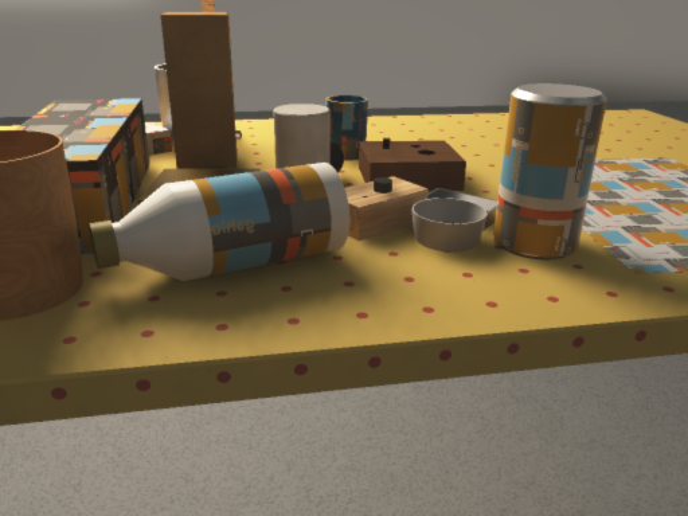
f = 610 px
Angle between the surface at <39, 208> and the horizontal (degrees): 89
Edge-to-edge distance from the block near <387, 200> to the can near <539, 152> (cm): 6.3
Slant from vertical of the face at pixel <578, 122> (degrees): 0
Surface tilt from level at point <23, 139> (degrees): 90
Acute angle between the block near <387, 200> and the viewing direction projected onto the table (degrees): 51
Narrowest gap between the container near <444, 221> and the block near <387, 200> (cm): 1.0
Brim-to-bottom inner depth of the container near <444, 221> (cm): 2.0
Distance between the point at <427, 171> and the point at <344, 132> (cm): 13.5
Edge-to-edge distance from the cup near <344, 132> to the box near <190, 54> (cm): 10.4
